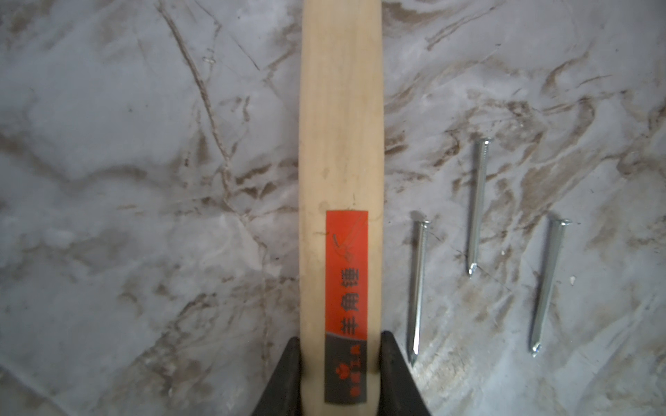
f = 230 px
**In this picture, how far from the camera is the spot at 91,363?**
9.2 cm

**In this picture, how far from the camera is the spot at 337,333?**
7.3 cm

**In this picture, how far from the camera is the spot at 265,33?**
10.6 cm

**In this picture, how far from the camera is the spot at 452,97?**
11.2 cm

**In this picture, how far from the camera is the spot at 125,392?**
9.3 cm

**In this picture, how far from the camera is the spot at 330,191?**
7.8 cm

